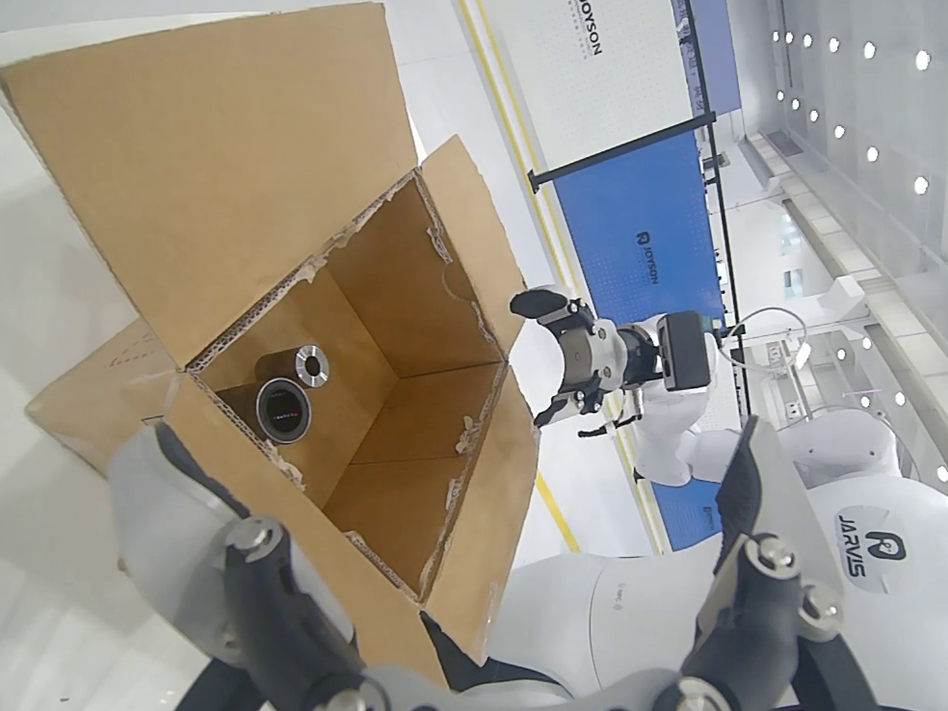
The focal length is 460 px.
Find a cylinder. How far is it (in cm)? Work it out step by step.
Pixel: (275, 408)
Edges: (252, 383), (302, 437)
Span in pixels = sqrt((302 - 252)^2 + (437 - 383)^2) = 74 px
Real span: about 5.3 cm
Distance from the camera = focal length * real span / span in pixels = 460 * 5.3 / 74 = 32.9 cm
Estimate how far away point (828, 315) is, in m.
5.874
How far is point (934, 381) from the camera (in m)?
4.994
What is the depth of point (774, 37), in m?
5.805
